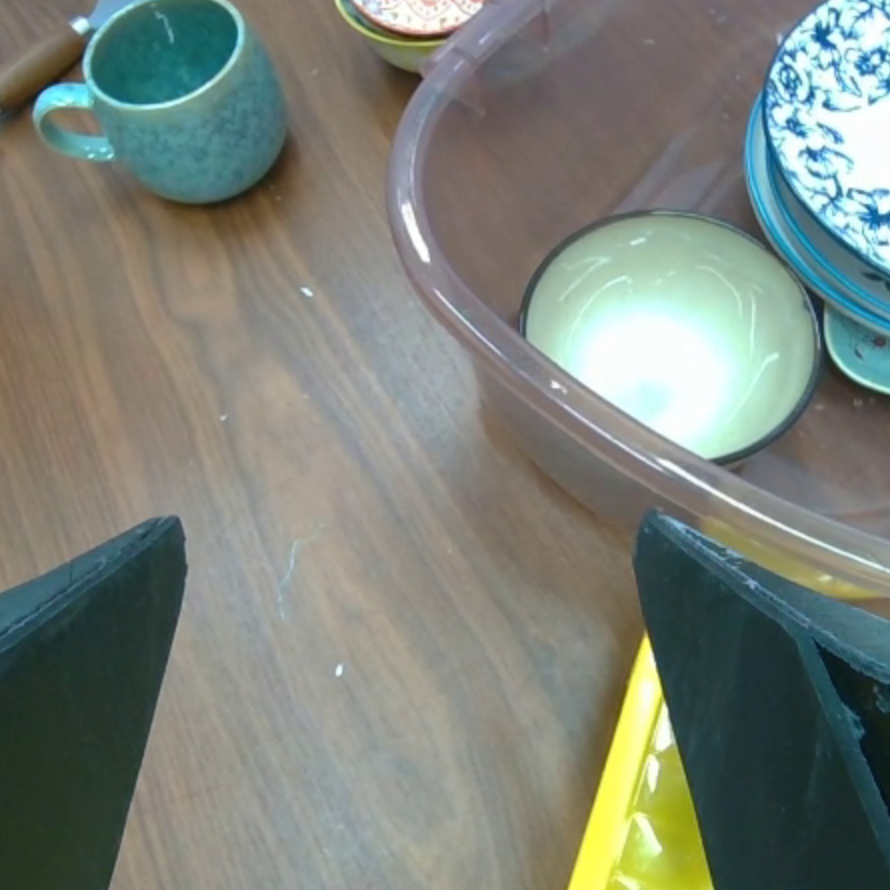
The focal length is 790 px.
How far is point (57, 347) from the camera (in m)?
0.463
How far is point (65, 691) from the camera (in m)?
0.099
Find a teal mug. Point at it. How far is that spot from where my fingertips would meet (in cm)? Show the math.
Where the fingertips would meet: at (406, 532), depth ≈ 14.9 cm
Teal mug: at (205, 145), depth ≈ 43.1 cm
Forward = object depth - fingertip depth = 43.1 - 14.9 = 28.2 cm
Right of the fingertips ≈ -11.4 cm
Down from the fingertips ≈ -17.9 cm
Total distance = √(forward² + right² + down²) = √(28.2² + (-11.4)² + (-17.9)²) = 35.3 cm
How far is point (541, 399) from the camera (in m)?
0.248
